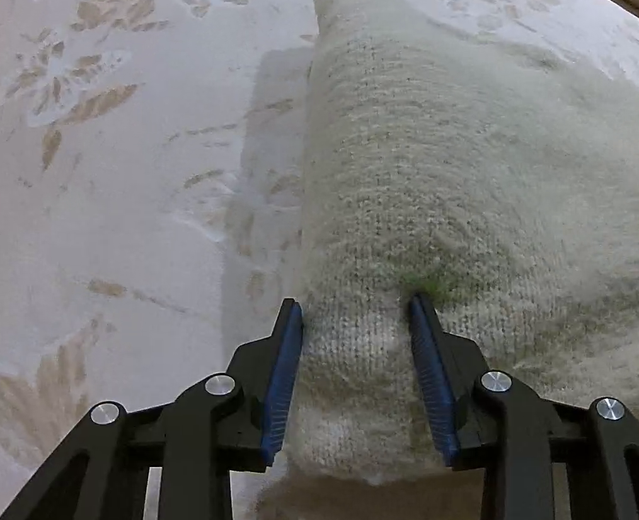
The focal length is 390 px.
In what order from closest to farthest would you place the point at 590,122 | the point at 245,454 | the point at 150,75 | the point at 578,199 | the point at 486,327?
the point at 245,454
the point at 486,327
the point at 578,199
the point at 590,122
the point at 150,75

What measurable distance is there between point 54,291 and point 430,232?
16.2 cm

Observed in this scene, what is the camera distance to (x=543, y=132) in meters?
0.153

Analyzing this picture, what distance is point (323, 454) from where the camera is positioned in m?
0.113

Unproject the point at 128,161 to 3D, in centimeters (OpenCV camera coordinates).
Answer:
(-10.2, -4.9, 18.4)

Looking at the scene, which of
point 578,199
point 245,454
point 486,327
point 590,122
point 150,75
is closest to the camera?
point 245,454

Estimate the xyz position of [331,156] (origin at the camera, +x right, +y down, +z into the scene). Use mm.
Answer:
(4, -39, 144)

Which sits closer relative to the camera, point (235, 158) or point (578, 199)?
point (578, 199)

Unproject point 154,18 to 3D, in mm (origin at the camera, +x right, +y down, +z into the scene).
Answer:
(-133, -180, 240)

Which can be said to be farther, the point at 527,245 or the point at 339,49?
the point at 339,49

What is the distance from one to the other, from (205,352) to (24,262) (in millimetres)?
104

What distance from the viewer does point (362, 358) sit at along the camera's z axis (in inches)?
4.44

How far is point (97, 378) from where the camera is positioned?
0.138 meters

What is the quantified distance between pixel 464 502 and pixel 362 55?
0.200 m

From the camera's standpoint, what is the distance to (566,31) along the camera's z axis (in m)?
0.323

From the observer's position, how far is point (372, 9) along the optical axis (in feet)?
0.579

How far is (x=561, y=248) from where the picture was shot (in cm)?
12.9

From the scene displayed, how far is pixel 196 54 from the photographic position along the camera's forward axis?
0.738 ft

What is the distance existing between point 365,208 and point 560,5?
49.3 centimetres

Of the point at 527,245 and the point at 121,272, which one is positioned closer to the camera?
the point at 527,245

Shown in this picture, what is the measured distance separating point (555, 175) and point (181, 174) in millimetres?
177

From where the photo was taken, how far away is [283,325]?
4.24 inches

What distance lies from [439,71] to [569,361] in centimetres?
13.4
